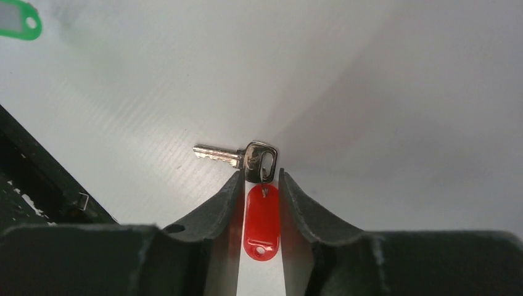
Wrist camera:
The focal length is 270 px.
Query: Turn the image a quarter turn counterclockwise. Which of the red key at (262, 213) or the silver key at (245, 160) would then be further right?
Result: The red key
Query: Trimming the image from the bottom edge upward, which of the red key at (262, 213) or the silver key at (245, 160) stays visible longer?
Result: The silver key
